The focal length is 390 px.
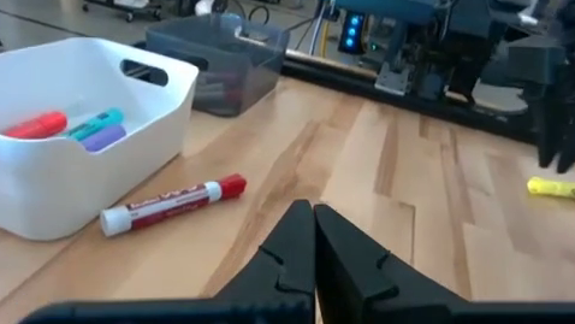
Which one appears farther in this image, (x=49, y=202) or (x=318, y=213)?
(x=49, y=202)

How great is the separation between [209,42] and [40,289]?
0.460 m

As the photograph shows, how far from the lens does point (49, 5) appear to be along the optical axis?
3.709m

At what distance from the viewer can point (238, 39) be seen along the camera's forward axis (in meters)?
0.618

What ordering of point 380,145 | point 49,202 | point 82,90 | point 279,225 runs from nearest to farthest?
point 279,225, point 49,202, point 82,90, point 380,145

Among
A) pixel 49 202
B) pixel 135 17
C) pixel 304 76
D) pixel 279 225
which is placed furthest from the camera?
pixel 135 17

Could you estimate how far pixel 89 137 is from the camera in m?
0.349

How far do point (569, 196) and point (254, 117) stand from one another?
14.98 inches

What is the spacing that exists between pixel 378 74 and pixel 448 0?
173 millimetres

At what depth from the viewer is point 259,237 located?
299mm

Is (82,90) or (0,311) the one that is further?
(82,90)

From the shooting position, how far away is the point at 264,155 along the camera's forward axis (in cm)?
40.8

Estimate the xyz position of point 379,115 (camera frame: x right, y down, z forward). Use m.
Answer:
(0.135, -0.070, 0.576)

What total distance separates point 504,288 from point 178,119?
300 millimetres

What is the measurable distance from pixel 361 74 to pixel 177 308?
676mm

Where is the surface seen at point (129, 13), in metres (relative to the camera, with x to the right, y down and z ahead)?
(-1.597, -1.493, 3.844)

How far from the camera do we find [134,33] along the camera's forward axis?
3.468m

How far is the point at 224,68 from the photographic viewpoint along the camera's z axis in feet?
1.452

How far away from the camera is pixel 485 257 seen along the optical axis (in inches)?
13.00

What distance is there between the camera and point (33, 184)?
0.223 m

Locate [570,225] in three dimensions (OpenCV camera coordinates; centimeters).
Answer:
(28.9, 6.5, 40.0)

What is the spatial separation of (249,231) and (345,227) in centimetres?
22.1
